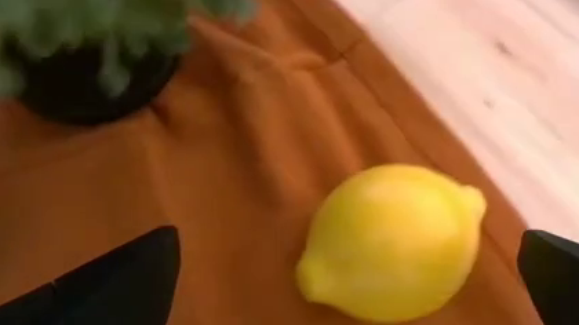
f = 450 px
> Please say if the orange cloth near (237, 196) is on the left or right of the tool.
Left
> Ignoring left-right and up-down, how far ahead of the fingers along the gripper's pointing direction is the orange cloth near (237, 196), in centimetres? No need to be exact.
Roughly 4 centimeters
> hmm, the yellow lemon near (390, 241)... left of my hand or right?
Right
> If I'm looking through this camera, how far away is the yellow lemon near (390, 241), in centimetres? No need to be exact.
Roughly 12 centimeters
